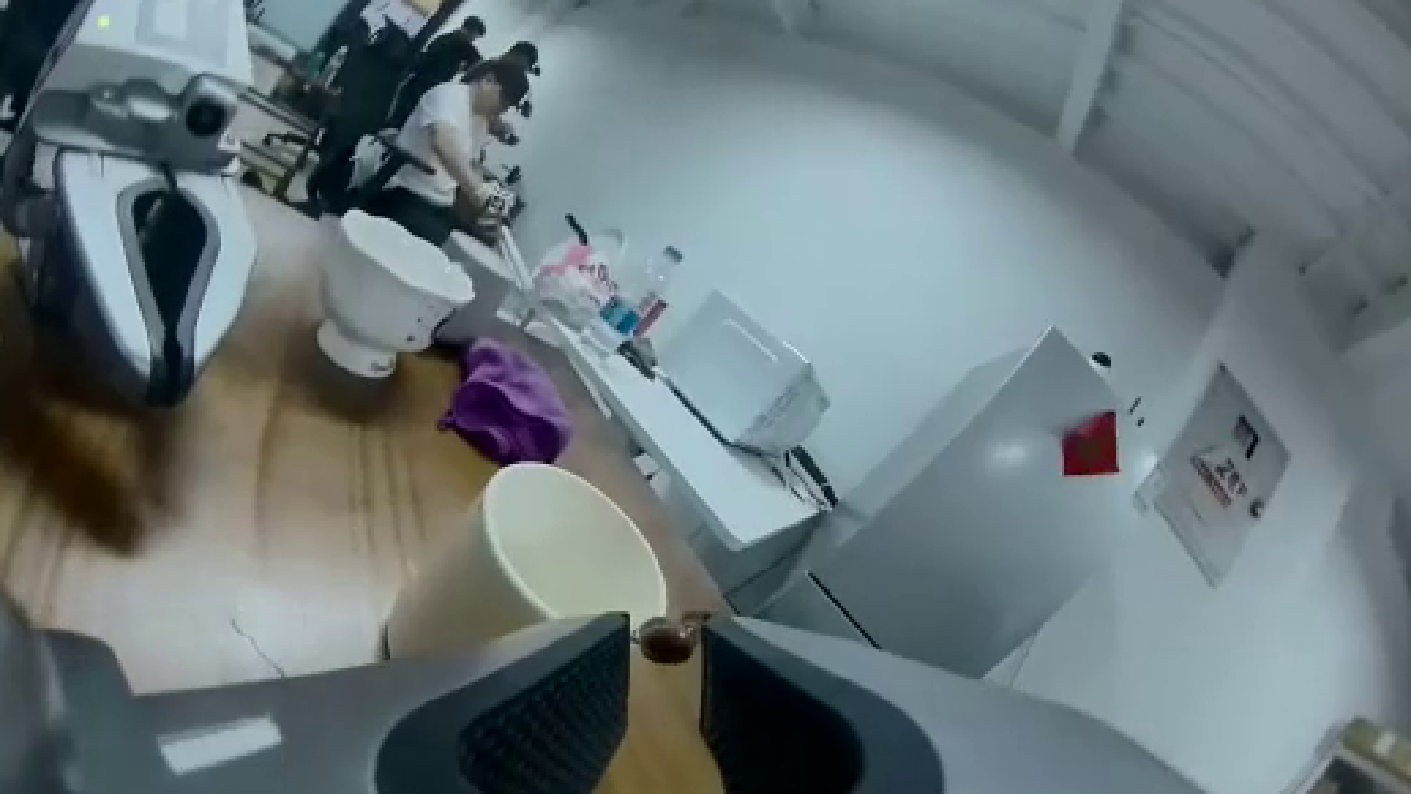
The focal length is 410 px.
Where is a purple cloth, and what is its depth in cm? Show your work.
Location: (506, 407)
Endpoints: (461, 384), (569, 438)
Span in the image = √((569 − 461)² + (438 − 384)²) = 121 px
Actual span ≈ 9.3 cm
Depth = focal length × actual span ÷ span in the image = 410 × 9.3 ÷ 121 = 31.5 cm
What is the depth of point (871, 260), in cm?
140.4
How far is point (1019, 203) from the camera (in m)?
1.16
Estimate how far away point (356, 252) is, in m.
0.19
